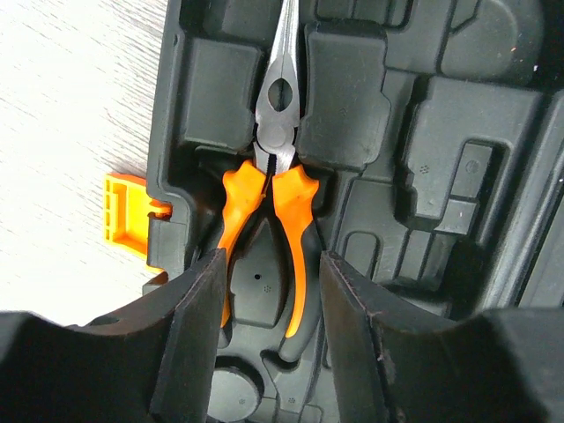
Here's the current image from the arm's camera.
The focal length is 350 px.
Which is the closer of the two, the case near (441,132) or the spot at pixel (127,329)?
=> The spot at pixel (127,329) is closer to the camera.
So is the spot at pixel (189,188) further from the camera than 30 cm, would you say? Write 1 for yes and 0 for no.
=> 0
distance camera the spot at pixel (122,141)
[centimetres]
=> 17 cm from the camera.
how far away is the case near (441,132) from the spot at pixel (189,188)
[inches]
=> Roughly 4 in.
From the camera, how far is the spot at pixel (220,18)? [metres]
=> Somewhere near 0.14 m.
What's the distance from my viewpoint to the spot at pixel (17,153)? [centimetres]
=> I'd say 18 cm.
